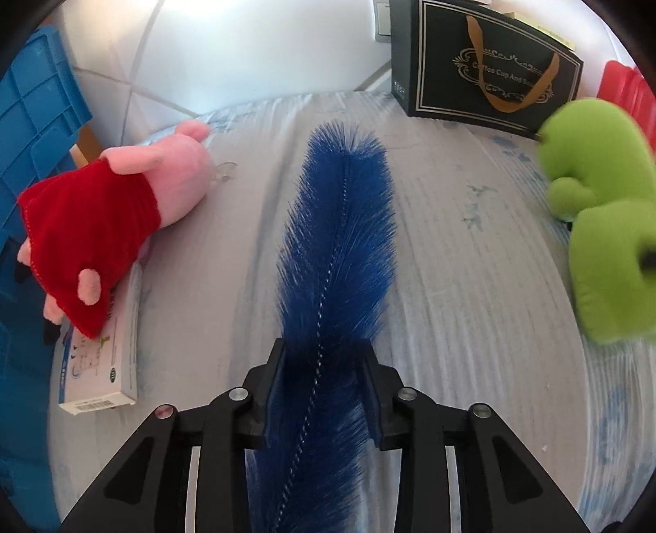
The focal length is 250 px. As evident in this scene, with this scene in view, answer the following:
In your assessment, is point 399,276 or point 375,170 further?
point 375,170

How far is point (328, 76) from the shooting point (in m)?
0.306

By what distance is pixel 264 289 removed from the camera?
14.5 centimetres

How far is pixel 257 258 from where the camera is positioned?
15.7 cm

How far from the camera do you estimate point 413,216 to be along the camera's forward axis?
6.33 inches

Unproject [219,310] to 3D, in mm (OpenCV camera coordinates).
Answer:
(-61, 21, 140)

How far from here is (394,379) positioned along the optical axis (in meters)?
0.084

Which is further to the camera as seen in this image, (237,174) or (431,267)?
(237,174)

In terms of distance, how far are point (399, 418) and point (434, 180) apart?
0.578ft

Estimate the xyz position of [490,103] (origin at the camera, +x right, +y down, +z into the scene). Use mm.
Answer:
(203, -207, 200)

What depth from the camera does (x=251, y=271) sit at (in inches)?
5.99

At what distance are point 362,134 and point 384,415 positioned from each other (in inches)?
9.43

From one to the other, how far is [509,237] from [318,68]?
360 millimetres

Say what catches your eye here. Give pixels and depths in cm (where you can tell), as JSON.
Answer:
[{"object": "black gift bag", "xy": [484, 69]}, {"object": "long blue feather-like duster", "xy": [336, 245], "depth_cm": 14.7}, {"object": "white carton", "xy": [102, 369]}, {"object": "pale bedsheet", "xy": [471, 287], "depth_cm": 12.9}, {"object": "blue plastic crate", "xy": [37, 122]}, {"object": "red dress", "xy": [122, 204]}]

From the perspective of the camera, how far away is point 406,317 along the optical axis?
0.126 metres

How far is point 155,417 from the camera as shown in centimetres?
5.6

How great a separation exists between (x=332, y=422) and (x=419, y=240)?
0.381 ft

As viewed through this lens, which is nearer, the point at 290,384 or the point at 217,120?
the point at 290,384
